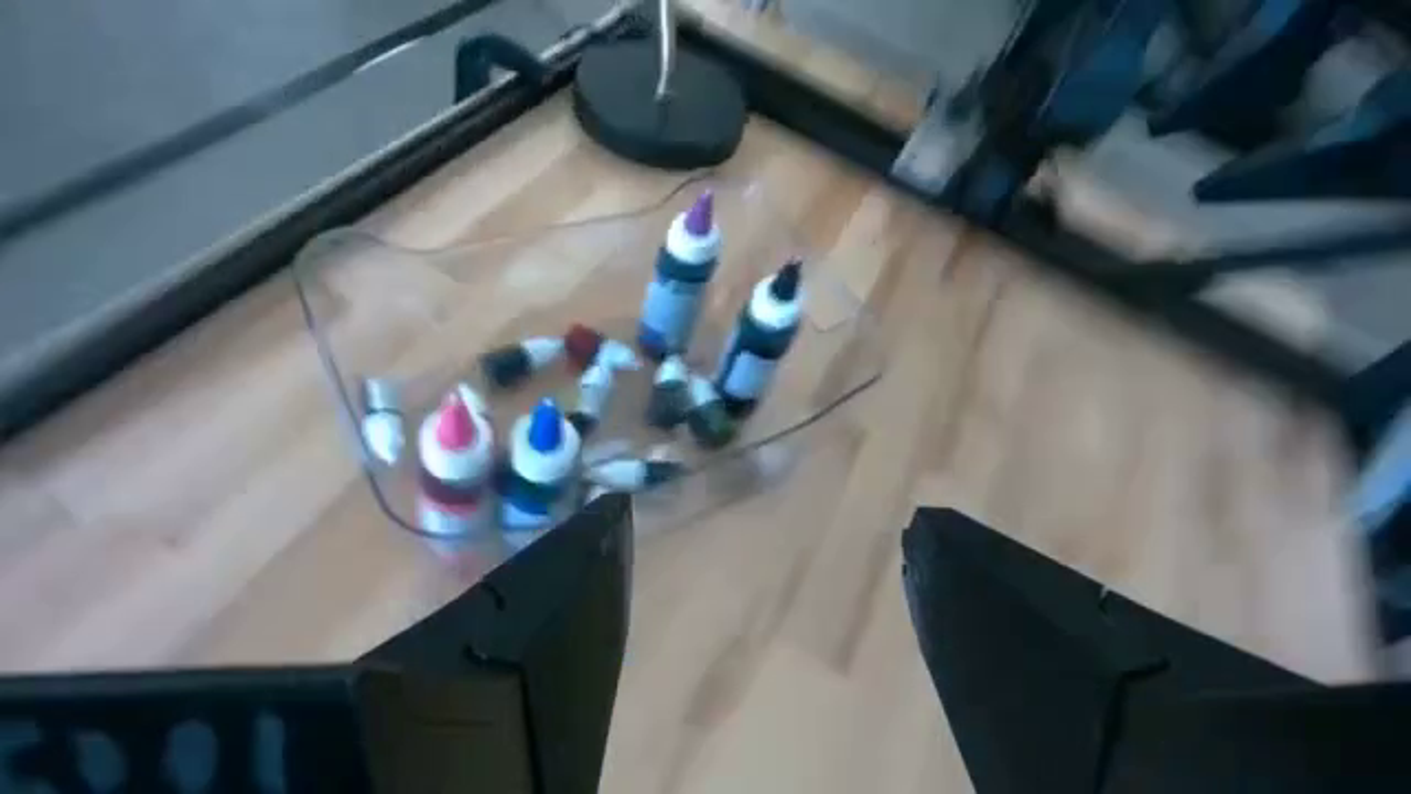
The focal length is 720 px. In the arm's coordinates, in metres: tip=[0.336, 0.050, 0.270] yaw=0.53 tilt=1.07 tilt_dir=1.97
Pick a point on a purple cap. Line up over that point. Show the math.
Purple cap: at (702, 210)
Going straight down, the gripper lands: below the picture
Offset right in the picture ≈ 0.015 m
Offset up in the picture ≈ 0.277 m
Picture right, in the arm's axes = (cos(yaw), sin(yaw)) = (cos(0.53), sin(0.53)) = (0.863, 0.506)
Picture up, in the arm's axes = (-sin(yaw), cos(yaw)) = (-0.506, 0.863)
Move = offset right × picture right + offset up × picture up = 0.015 × (0.863, 0.506) + 0.277 × (-0.506, 0.863) = (-0.127, 0.247) m
Target = tip + move = (0.336, 0.050) + (-0.127, 0.247) = (0.209, 0.297) m
Length of the move = √((-0.127)² + 0.247²) = 0.278 m
Lined up before the move (within 0.02 m)? 0.278 ≥ 0.02, so no
